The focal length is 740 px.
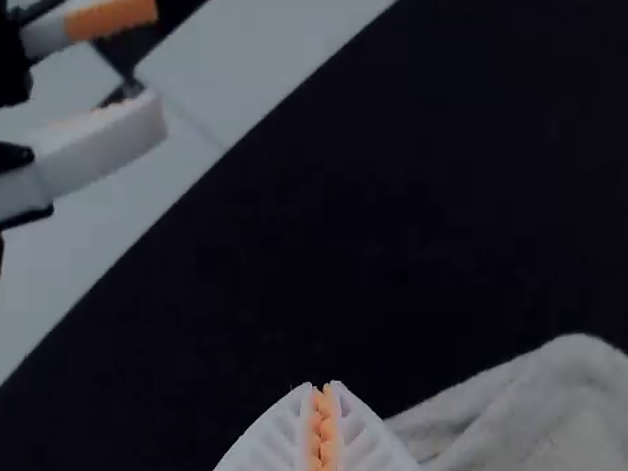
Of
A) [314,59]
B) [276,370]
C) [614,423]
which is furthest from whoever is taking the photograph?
[314,59]

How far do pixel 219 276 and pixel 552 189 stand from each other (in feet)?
0.571

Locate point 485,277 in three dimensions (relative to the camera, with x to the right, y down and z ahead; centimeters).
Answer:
(7.1, 1.7, 29.7)

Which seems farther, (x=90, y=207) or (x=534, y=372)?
(x=90, y=207)

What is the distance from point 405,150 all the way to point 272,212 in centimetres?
7.7

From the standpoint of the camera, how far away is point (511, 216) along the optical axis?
307mm

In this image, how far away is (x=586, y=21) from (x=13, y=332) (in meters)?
0.434

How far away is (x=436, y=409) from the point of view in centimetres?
26.1

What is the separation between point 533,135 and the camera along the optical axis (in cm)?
32.7

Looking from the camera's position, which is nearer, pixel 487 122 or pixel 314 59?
pixel 487 122

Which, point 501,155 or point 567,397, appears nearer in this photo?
point 567,397

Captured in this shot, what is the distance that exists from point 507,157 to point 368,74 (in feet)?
0.391

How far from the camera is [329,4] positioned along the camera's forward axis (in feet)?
1.756

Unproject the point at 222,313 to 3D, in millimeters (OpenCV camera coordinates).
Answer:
(-45, 39, 361)

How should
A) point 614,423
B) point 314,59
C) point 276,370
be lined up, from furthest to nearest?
point 314,59
point 276,370
point 614,423

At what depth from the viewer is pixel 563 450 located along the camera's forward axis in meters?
0.226

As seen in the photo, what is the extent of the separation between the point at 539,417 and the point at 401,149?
17.0cm

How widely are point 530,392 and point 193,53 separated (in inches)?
17.75

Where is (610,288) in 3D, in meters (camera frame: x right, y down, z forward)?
(0.114, 0.019, 0.261)

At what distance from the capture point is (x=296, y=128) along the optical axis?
16.32 inches

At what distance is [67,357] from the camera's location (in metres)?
0.405

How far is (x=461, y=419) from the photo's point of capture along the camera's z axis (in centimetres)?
25.2

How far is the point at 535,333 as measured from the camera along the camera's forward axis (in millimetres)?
268
